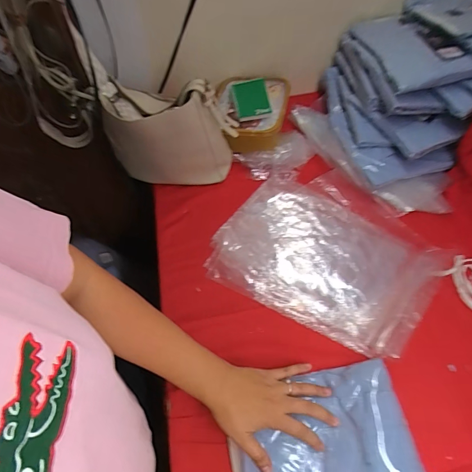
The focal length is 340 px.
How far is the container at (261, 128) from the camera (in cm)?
79.4
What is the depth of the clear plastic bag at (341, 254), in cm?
65.7
